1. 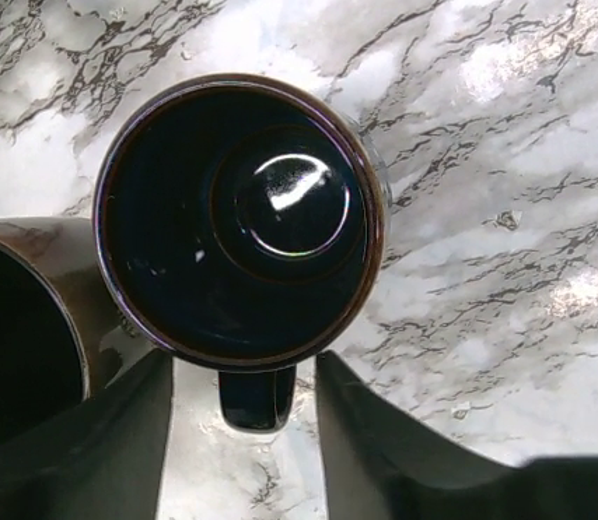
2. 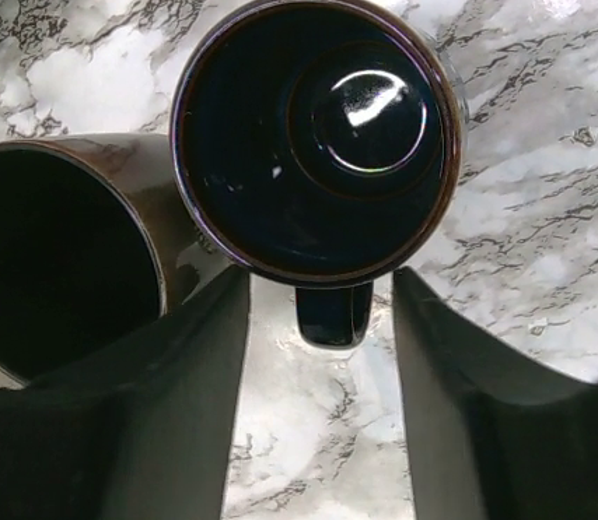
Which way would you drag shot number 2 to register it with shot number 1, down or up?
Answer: down
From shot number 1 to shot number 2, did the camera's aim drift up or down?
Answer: down
